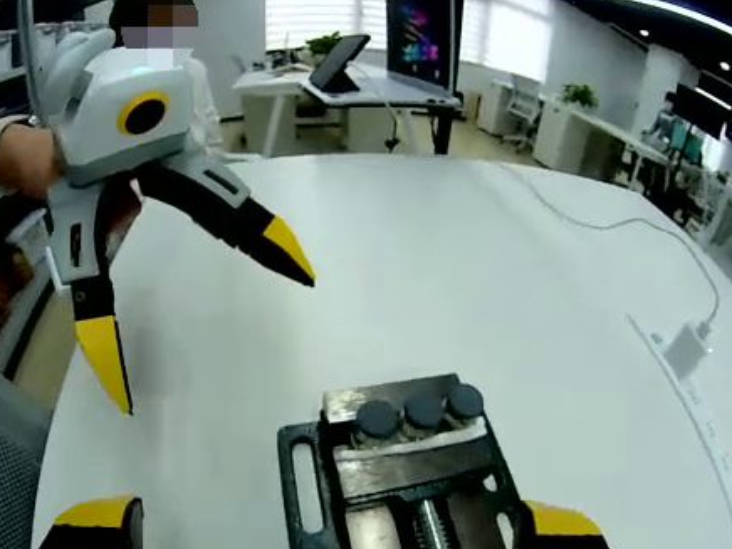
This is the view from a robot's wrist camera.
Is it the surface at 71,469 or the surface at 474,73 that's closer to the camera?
surface at 71,469
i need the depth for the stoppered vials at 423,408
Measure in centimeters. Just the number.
15.1
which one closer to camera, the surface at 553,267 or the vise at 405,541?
vise at 405,541
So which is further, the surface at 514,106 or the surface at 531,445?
surface at 514,106
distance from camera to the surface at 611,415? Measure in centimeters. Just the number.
22.8
